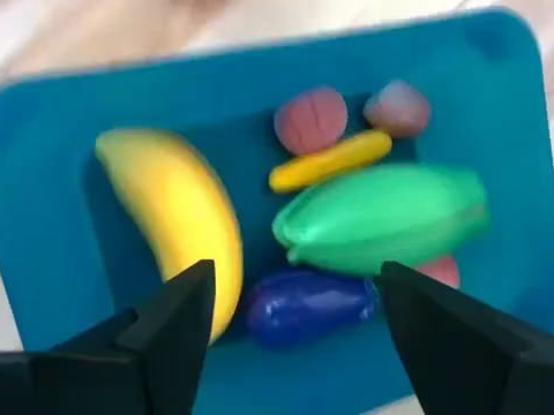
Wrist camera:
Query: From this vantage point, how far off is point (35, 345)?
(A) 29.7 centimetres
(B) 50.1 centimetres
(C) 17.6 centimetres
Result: (C)
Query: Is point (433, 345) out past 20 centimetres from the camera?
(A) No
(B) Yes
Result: (A)
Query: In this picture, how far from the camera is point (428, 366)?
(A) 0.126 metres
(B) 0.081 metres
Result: (B)
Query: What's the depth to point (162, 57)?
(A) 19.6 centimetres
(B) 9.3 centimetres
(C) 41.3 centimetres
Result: (A)
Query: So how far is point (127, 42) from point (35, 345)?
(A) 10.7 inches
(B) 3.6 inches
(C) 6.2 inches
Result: (C)
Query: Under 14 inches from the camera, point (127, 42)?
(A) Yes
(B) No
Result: (A)
